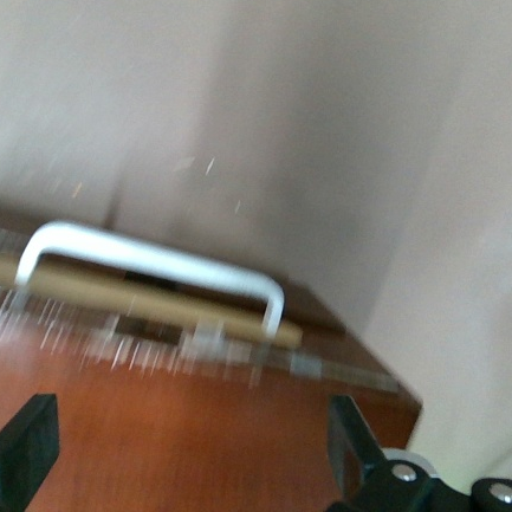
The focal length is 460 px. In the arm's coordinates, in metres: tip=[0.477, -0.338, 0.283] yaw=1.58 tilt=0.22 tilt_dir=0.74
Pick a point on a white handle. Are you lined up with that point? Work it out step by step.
White handle: at (65, 239)
Where the gripper would land: (165, 224)
Gap right in the picture ≈ -0.063 m
Gap up in the picture ≈ 0.032 m (as if seen from straight overhead; perspective puts the point's pixel below the landing spot)
Picture right, in the arm's axes = (cos(yaw), sin(yaw)) = (cos(1.58), sin(1.58)) = (-0.009, 1.000)
Picture up, in the arm's axes = (-sin(yaw), cos(yaw)) = (-1.000, -0.009)
Move = gap right × picture right + gap up × picture up = -0.063 × (-0.009, 1.000) + 0.032 × (-1.000, -0.009) = (-0.031, -0.063) m
Target = tip + move = (0.477, -0.338) + (-0.031, -0.063) = (0.446, -0.401) m
Distance to move = √((-0.031)² + (-0.063)²) = 0.070 m
Lined up (within 0.02 m)? 0.070 ≥ 0.02, so no
